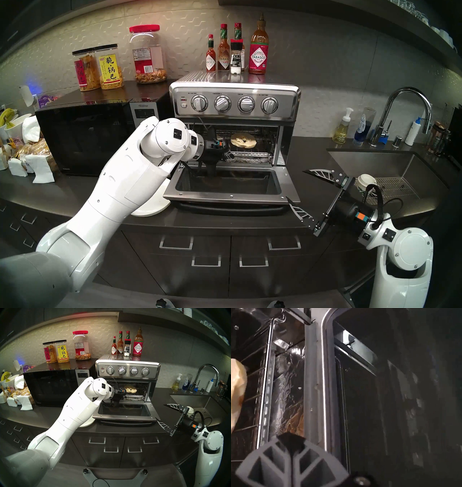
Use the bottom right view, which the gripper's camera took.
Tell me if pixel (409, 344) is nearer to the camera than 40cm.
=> yes
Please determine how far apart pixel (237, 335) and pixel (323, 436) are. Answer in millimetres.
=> roughly 167mm
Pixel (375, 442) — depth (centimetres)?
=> roughly 21.8cm
